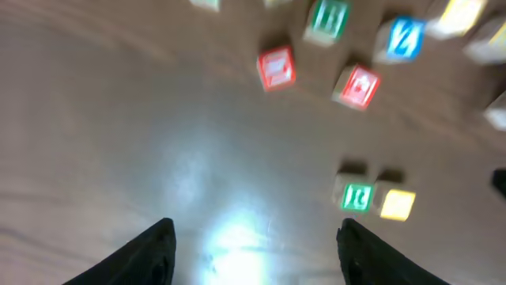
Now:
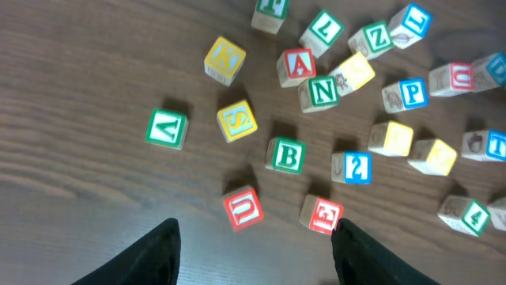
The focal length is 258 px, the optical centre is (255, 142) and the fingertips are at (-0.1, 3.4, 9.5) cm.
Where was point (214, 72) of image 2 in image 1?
out of view
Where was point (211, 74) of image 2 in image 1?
out of view
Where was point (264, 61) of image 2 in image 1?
out of view
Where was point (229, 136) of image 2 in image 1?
out of view
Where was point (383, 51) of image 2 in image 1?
out of view
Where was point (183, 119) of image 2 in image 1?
out of view
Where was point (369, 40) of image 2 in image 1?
out of view
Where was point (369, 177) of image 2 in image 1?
[414, 54]
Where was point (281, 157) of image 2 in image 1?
[322, 17]
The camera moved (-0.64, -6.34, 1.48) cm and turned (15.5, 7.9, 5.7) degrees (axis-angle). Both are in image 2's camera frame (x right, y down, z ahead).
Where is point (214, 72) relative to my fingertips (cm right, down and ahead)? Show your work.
In image 1: out of view, so can't triangulate
Depth by eye ≈ 24.9 cm
Right of the camera = (x - centre x) * depth / focal length = (214 - 255) * 24.9 / 258 = -4.0 cm
Down from the camera = (y - centre y) * depth / focal length = (72 - 142) * 24.9 / 258 = -6.8 cm
From the fingertips = (right, down, depth) - fingertips = (-4.0, -6.8, 24.9) - (-0.1, 3.4, 9.5) = (-3.9, -10.2, 15.4) cm
Between the fingers? no
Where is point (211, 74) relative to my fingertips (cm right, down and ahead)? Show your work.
In image 1: out of view, so can't triangulate
Depth by eye ≈ 25.8 cm
Right of the camera = (x - centre x) * depth / focal length = (211 - 255) * 25.8 / 258 = -4.4 cm
Down from the camera = (y - centre y) * depth / focal length = (74 - 142) * 25.8 / 258 = -6.8 cm
From the fingertips = (right, down, depth) - fingertips = (-4.4, -6.8, 25.8) - (-0.1, 3.4, 9.5) = (-4.3, -10.2, 16.3) cm
Between the fingers? no
